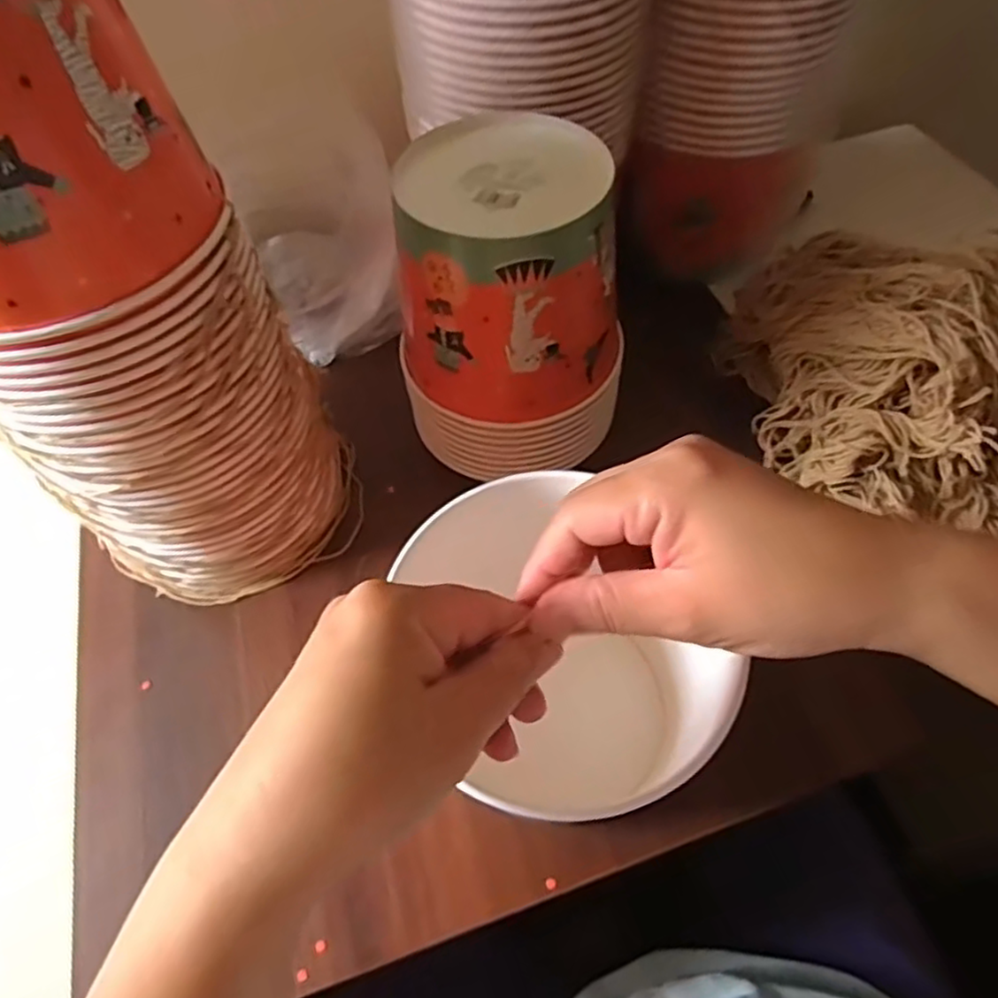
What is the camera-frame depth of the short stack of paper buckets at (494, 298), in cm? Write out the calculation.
Opposite edges: (494, 113), (512, 474)
Real size across the line of sight ≈ 24.9 cm
Size in the image = √((512 - 494)² + (474 - 113)²) = 361 px
Focal length ≈ 680 px
Depth = focal length · real size / size in the image = 680 · 24.9 / 361 = 46.9 cm
